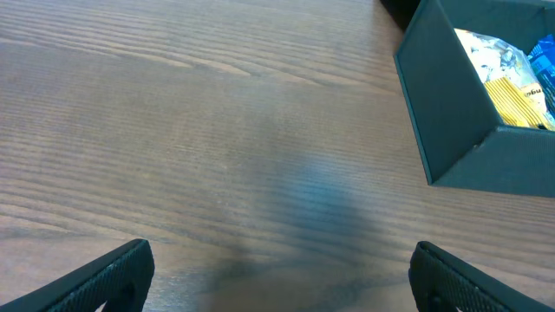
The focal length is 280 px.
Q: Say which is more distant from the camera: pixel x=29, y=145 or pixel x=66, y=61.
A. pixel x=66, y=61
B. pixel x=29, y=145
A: A.
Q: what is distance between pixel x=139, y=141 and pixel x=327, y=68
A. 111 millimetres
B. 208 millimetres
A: B.
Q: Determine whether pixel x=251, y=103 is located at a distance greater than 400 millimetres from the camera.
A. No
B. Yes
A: A.
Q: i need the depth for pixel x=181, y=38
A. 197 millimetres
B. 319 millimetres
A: B.
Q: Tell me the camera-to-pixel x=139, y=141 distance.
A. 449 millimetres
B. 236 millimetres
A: B.
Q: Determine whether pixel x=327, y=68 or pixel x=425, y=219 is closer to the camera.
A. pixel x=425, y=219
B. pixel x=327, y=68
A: A.
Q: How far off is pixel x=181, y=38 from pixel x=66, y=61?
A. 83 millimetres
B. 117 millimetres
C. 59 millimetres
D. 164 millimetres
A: B.
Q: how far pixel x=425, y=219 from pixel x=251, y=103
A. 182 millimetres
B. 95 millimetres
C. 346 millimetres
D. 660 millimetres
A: A.
